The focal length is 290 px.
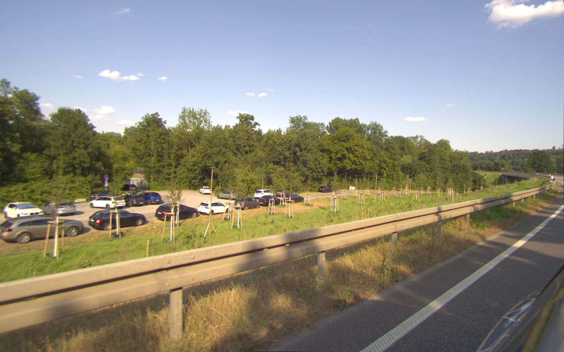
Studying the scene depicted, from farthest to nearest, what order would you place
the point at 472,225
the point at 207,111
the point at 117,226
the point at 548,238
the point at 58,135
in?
the point at 207,111 > the point at 58,135 > the point at 117,226 > the point at 472,225 > the point at 548,238

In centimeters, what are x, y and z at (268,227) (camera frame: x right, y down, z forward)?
(-74, 404, 2233)

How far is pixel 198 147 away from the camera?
2346 inches

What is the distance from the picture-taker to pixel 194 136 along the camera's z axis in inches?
2533

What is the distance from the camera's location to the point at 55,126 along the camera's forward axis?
136ft

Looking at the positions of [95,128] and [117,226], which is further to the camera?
[95,128]

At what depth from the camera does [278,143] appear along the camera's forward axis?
62130 mm

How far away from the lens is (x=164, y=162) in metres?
62.2

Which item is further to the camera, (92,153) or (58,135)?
(92,153)

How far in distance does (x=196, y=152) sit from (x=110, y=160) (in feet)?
52.1

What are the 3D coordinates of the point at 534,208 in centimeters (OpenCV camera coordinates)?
(1028, 139, 1168)

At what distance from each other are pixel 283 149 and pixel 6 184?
1701 inches

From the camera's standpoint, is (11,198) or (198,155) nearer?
(11,198)

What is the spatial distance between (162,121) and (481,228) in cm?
6303

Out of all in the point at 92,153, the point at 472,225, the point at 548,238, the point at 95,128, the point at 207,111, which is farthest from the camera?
the point at 207,111

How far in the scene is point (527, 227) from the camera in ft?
26.1

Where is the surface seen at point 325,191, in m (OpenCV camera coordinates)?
(11.51, 4.42, 71.10)

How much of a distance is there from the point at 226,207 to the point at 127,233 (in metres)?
9.87

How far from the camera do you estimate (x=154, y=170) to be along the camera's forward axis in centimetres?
6174

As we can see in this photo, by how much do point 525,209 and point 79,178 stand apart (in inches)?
1947

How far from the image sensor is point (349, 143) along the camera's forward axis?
7864 cm

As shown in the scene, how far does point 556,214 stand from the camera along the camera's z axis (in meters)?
10.4

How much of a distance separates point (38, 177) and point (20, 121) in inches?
585
